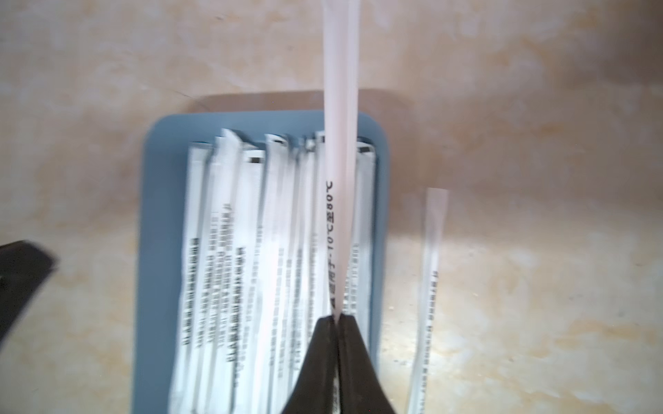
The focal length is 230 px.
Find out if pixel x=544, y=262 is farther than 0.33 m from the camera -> No
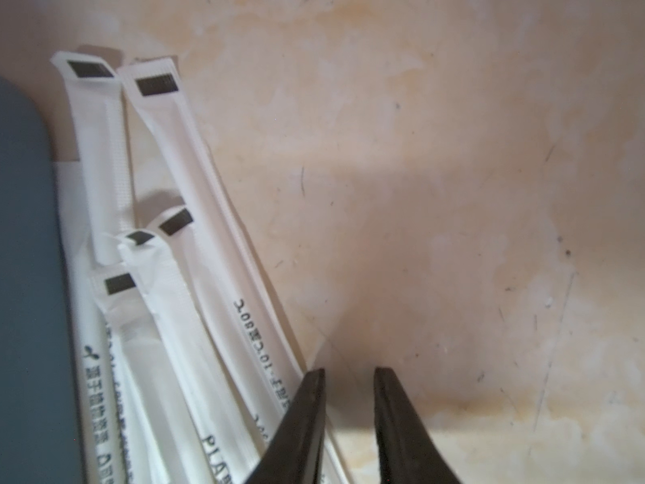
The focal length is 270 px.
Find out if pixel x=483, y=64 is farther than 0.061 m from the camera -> Yes
